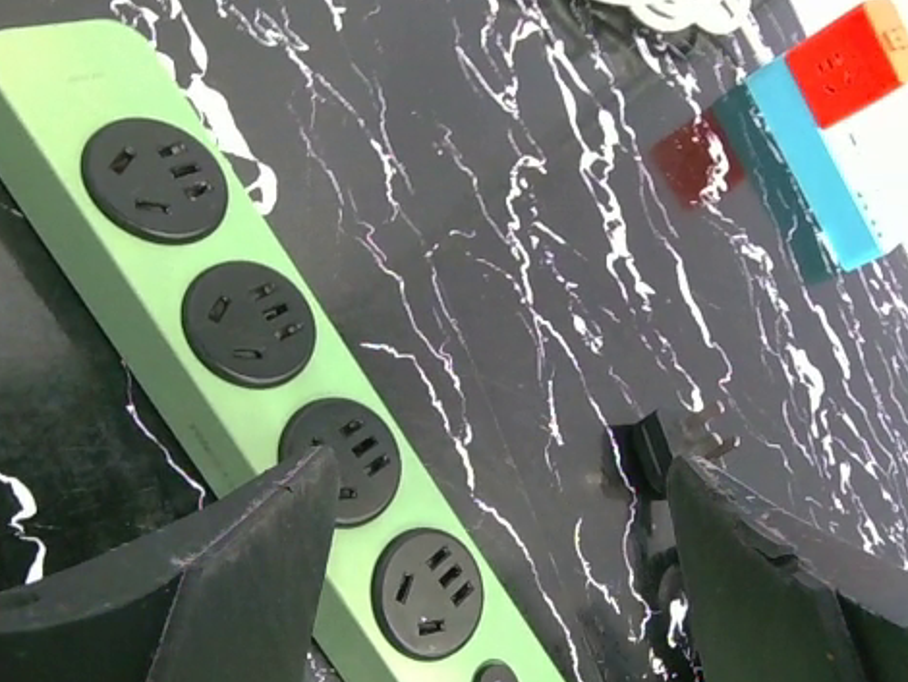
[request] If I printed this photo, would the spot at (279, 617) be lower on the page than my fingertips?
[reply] yes
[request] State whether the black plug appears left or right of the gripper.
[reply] right
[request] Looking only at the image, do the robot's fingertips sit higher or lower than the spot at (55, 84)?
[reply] lower
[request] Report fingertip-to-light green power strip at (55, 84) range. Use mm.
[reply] about 155 mm
